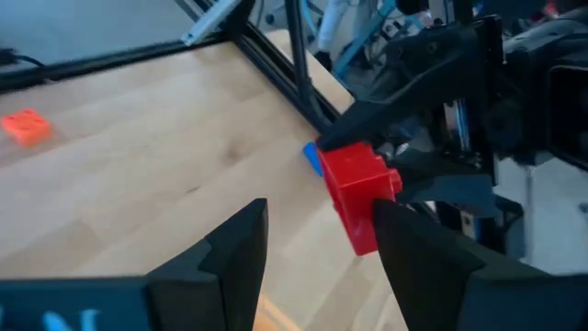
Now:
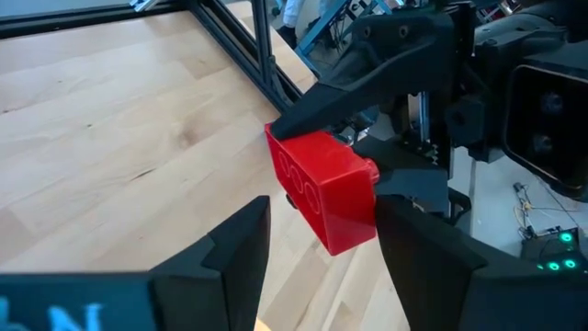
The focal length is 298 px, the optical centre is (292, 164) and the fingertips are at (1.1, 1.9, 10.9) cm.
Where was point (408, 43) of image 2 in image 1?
[438, 58]
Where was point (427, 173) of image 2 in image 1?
[469, 179]
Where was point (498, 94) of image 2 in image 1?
[534, 96]
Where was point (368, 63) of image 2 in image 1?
[402, 80]
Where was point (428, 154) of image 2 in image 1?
[470, 161]
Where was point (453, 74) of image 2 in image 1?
[485, 82]
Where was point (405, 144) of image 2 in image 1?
[446, 154]
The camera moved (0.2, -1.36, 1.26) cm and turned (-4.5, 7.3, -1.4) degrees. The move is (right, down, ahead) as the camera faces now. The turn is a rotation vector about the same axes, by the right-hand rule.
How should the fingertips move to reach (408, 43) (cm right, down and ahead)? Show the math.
Same point in image 1: (438, 58)
Lens distortion: small
Without the rotation = (438, 58) rotated by (4.5, -7.3, 1.4) degrees = (400, 40)
Shift in x = 400 - 408 = -8 px, too small to triangulate
Depth by eye: about 13.6 cm
Right of the camera = (x - centre x) * depth / focal length = (408 - 292) * 13.6 / 298 = 5.3 cm
Down from the camera = (y - centre y) * depth / focal length = (43 - 164) * 13.6 / 298 = -5.5 cm
From the fingertips = (right, down, depth) - fingertips = (5.3, -5.5, 13.6) - (1.1, 1.9, 10.9) = (4.2, -7.4, 2.7) cm
Would closing now pinch that exact spot? no
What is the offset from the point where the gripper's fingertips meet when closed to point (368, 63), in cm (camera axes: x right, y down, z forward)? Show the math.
Same point in image 1: (402, 80)
Lens distortion: small
Without the rotation = (402, 80) rotated by (4.5, -7.3, 1.4) degrees = (365, 60)
Shift in x = 365 - 368 = -3 px, too small to triangulate
Depth by eye: about 15.3 cm
Right of the camera = (x - centre x) * depth / focal length = (368 - 292) * 15.3 / 298 = 3.9 cm
Down from the camera = (y - centre y) * depth / focal length = (63 - 164) * 15.3 / 298 = -5.2 cm
From the fingertips = (right, down, depth) - fingertips = (3.9, -5.2, 15.3) - (1.1, 1.9, 10.9) = (2.8, -7.1, 4.4) cm
Would closing now pinch that exact spot? no
